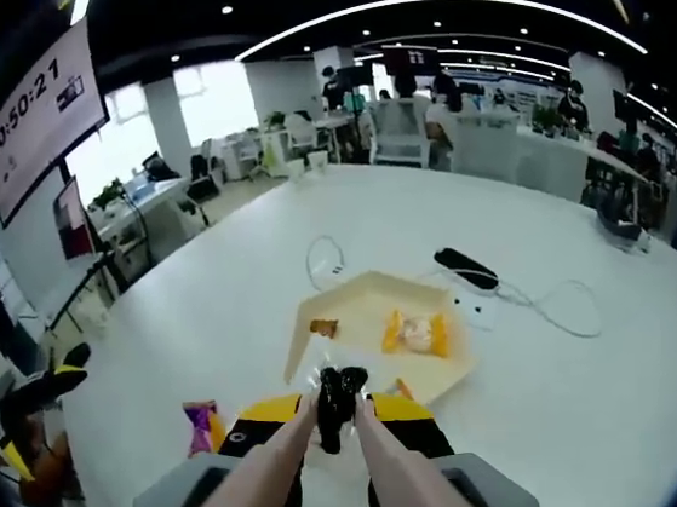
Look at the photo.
1. How far away does the shallow cream container at column 369, row 328 sit from the point where this was shot?
about 12.2 in
2. What's the range from the camera to the spot at pixel column 247, row 103?
about 179.9 in
3. Please report the distance between the lens and the spot at pixel column 386, row 437.
about 2.5 in
4. Judging by depth only, is the spot at pixel column 181, row 240 nearer to the viewer than the spot at pixel column 348, row 276?
no
5. For this image, determine the depth of the spot at pixel column 497, row 219.
about 19.7 in
